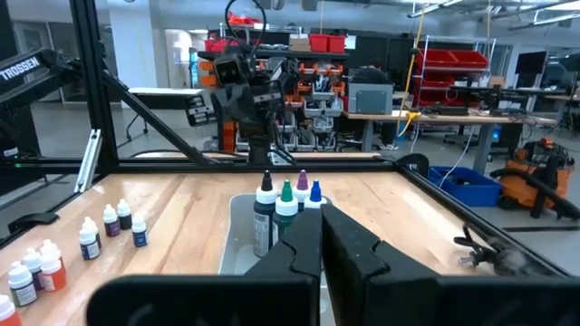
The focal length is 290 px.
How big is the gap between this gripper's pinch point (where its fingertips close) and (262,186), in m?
0.274

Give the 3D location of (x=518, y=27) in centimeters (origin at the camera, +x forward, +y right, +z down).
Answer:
(438.1, 342.2, -206.3)

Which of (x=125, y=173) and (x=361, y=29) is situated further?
(x=361, y=29)

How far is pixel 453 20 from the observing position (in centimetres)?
459.4

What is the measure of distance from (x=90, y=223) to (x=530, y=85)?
4596 millimetres

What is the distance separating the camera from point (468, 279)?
35mm

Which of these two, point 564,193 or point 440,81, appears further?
point 440,81

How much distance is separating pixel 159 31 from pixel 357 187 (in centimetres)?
475.5

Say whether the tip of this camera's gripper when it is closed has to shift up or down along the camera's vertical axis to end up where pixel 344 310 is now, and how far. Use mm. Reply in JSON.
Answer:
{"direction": "down", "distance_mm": 18}

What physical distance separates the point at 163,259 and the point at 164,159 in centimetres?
41.4

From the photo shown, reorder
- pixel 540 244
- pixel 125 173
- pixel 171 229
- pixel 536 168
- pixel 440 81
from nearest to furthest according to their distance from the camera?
1. pixel 171 229
2. pixel 125 173
3. pixel 540 244
4. pixel 536 168
5. pixel 440 81

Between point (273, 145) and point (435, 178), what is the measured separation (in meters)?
2.313

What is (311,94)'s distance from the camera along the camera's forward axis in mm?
2205

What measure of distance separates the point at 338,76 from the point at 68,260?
2.111 meters

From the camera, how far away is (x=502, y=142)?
3532 millimetres

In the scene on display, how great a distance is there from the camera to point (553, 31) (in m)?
4.347

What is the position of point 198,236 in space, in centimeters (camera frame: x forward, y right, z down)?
(45.1, -14.2, 11.1)

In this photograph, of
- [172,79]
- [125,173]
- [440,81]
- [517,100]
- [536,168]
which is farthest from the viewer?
[172,79]

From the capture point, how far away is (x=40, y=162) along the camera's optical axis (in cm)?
69.6

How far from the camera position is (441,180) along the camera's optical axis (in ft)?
8.318

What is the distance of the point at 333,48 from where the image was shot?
217.5 centimetres

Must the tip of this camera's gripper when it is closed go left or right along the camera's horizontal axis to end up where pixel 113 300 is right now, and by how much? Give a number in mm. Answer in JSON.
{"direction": "left", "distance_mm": 32}

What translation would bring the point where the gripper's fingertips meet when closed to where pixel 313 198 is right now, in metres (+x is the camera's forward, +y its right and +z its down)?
(0.242, 0.016, 0.022)

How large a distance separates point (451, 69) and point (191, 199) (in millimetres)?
4384

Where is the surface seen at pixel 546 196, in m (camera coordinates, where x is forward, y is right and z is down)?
(2.242, 1.962, 0.241)

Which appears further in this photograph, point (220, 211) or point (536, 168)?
point (536, 168)

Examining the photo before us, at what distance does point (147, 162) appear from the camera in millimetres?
746
